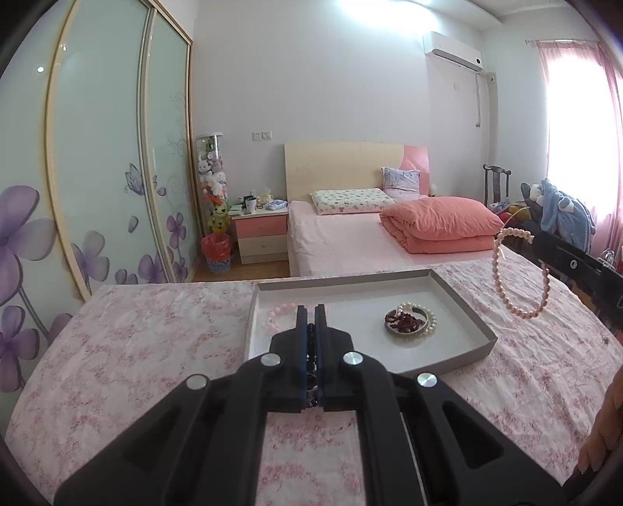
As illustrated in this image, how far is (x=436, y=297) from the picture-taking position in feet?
1.249

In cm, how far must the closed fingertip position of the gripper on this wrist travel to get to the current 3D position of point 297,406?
6.7

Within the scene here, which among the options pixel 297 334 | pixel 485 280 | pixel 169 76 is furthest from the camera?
pixel 169 76

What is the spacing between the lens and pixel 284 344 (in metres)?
0.089

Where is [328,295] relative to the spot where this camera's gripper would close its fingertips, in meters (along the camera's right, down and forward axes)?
(0.030, 0.034, 0.266)

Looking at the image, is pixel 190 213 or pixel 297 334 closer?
pixel 297 334

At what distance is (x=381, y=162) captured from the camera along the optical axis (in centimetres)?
211.5

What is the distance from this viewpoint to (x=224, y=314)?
365mm

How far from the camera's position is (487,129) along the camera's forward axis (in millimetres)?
2122

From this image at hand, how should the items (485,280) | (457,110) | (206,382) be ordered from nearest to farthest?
(206,382) < (485,280) < (457,110)

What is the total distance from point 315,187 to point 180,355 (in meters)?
2.013

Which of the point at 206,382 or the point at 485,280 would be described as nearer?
the point at 206,382

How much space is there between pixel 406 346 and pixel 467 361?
9.0 cm

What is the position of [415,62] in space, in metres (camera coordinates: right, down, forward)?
(1.117, -2.040, 1.747)

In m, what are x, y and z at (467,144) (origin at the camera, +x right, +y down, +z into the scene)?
(1.882, -1.311, 2.192)

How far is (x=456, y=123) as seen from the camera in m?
2.074

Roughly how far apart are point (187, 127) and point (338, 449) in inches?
92.07

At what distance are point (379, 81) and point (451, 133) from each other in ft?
3.353

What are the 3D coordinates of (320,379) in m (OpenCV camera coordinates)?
(0.003, 0.042, 0.073)

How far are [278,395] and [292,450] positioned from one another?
17.9 cm

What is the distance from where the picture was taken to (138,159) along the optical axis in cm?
106.3

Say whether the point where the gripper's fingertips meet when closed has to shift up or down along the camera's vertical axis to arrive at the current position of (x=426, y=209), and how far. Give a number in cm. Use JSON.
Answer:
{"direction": "up", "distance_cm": 27.8}

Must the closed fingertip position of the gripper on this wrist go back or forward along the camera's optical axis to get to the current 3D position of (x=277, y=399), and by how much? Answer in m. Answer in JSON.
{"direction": "back", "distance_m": 0.067}

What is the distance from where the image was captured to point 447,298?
35.7 centimetres

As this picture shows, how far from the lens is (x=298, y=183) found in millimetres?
2097

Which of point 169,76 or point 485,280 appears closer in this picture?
point 485,280

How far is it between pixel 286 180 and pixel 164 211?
109.8cm
